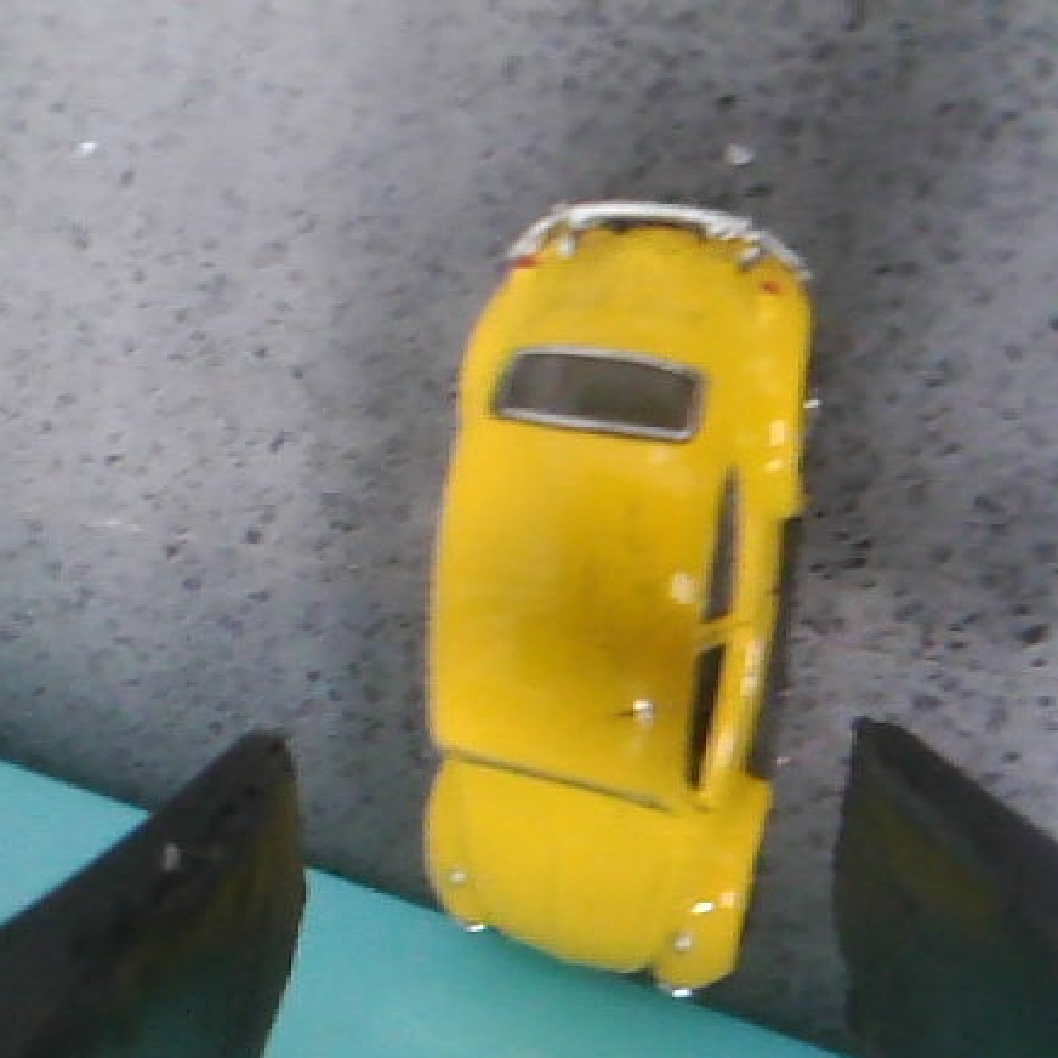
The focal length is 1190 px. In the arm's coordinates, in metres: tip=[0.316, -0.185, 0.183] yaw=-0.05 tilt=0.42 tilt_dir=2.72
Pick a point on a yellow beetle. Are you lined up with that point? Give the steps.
Yellow beetle: pixel (622, 496)
Going straight down, the gripper lands at: (629, 783)
Error right in the picture ≈ -0.003 m
Error up in the picture ≈ 0.034 m
Picture right, in the arm's axes = (cos(yaw), sin(yaw)) = (cos(-0.05), sin(-0.05)) = (0.999, -0.050)
Picture up, in the arm's axes = (-sin(yaw), cos(yaw)) = (0.050, 0.999)
Move = error right × picture right + error up × picture up = -0.003 × (0.999, -0.050) + 0.034 × (0.050, 0.999) = (-0.001, 0.034) m
New position = tip + move = (0.316, -0.185) + (-0.001, 0.034) = (0.315, -0.151) m
Length of the move = √((-0.001)² + 0.034²) = 0.034 m
Lined up (within 0.02 m)? 0.034 ≥ 0.02, so no
